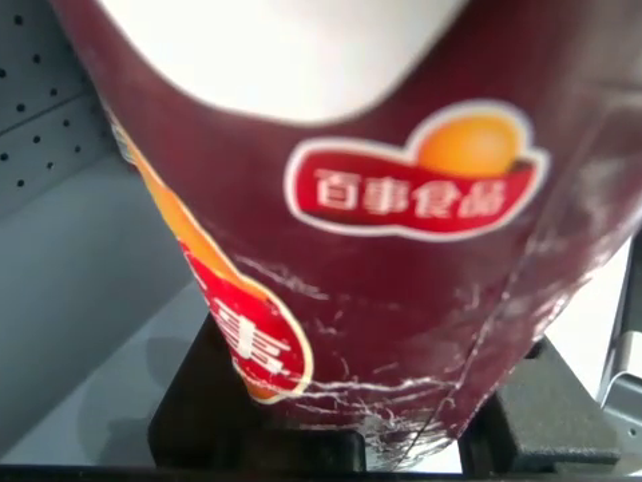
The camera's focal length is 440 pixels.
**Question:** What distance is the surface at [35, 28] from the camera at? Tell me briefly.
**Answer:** Its depth is about 11.3 inches.

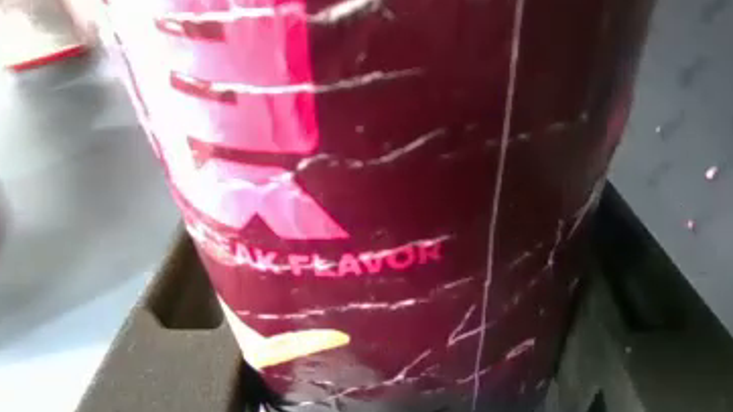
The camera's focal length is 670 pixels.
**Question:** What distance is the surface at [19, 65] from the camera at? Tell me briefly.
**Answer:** Its depth is about 15.9 inches.

